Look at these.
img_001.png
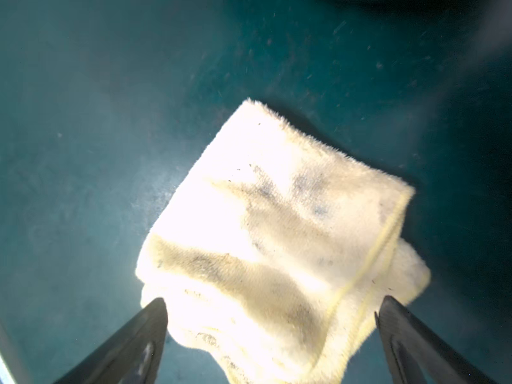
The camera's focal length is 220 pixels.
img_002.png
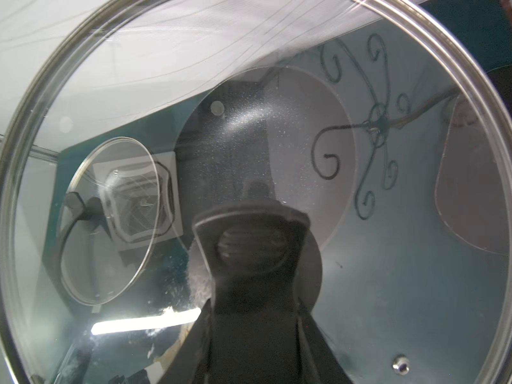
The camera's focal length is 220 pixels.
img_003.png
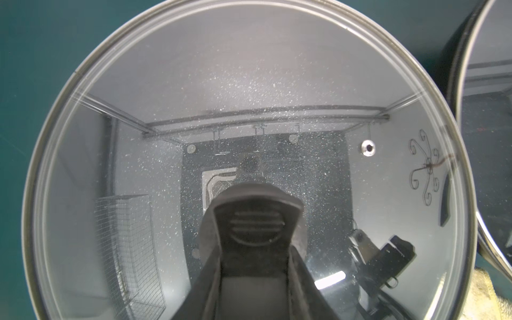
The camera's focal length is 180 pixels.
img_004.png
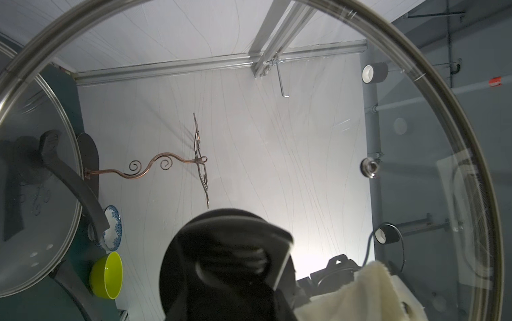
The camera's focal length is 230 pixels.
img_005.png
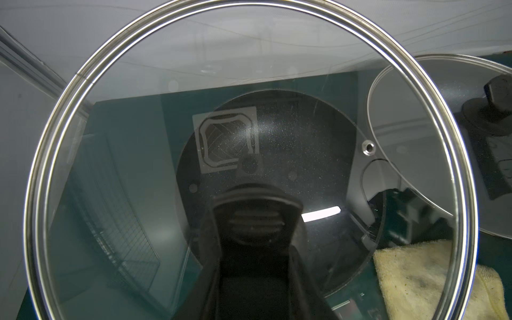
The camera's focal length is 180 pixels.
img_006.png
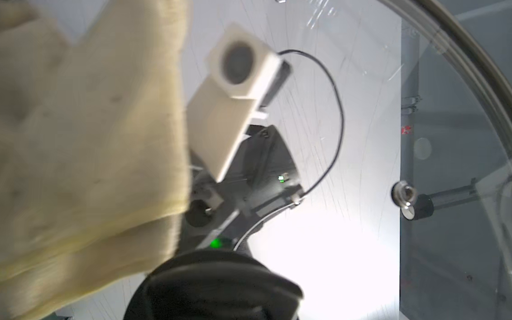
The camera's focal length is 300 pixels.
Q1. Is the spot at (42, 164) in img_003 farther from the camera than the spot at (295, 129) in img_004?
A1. No.

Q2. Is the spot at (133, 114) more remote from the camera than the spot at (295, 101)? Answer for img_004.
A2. No.

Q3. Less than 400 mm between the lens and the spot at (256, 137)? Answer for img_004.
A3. No.

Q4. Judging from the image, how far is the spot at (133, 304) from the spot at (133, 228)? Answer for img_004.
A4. 242 mm.

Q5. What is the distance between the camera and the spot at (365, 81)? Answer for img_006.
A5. 810 mm.

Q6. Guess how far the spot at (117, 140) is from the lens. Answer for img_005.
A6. 431 mm.

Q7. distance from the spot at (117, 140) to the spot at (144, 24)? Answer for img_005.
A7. 407 mm.

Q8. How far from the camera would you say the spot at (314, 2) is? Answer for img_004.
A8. 129 mm.

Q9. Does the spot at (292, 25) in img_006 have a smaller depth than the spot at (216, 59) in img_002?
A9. No.

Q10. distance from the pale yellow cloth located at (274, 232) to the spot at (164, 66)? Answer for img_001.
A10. 154 mm.

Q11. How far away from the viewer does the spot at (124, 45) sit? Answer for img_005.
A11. 121 mm.

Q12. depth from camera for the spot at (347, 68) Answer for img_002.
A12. 380 mm.

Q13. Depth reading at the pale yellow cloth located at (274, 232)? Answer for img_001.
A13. 148 mm.

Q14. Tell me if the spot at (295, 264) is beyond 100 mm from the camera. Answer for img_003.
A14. No.

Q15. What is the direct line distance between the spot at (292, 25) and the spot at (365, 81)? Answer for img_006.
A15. 221 mm.

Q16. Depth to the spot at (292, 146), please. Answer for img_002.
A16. 378 mm.

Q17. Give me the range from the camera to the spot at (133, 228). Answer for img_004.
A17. 674 mm.

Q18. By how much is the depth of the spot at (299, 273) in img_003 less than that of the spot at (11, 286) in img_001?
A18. 126 mm.

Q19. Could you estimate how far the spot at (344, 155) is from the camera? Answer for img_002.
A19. 352 mm.

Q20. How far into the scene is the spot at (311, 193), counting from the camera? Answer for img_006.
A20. 806 mm.

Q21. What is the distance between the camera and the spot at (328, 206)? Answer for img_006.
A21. 825 mm.

